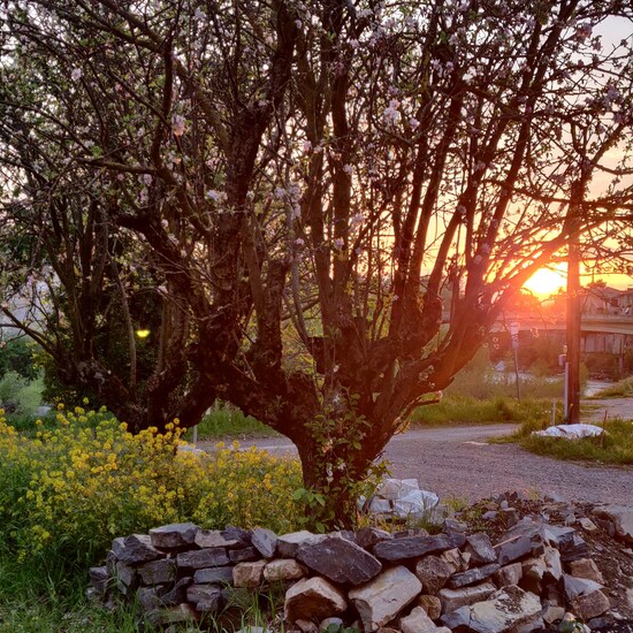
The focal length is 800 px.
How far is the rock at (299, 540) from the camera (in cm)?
437.9
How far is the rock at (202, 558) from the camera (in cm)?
438.7
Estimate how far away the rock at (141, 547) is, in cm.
446.5
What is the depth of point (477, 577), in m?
4.406
